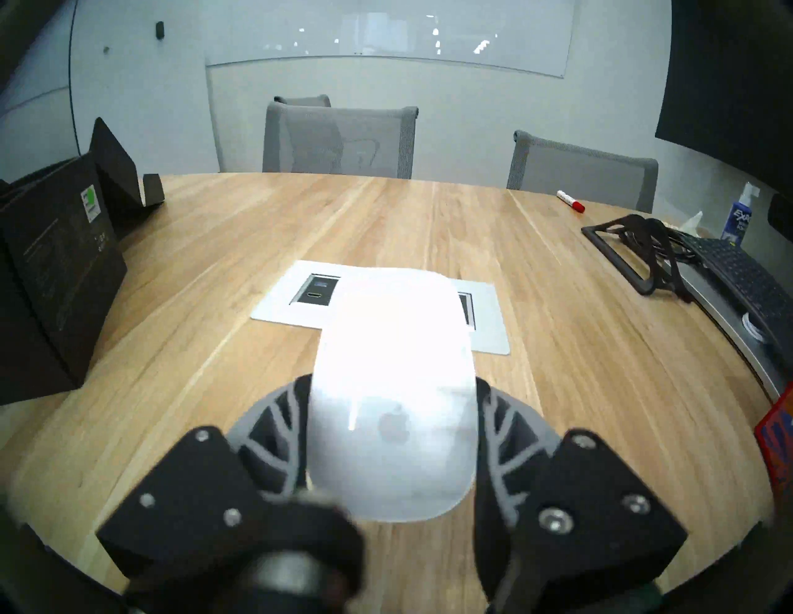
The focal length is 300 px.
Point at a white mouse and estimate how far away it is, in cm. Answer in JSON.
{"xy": [392, 404], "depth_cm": 9.5}
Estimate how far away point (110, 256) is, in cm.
29.4
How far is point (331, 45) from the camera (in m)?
1.944
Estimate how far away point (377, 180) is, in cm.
74.8
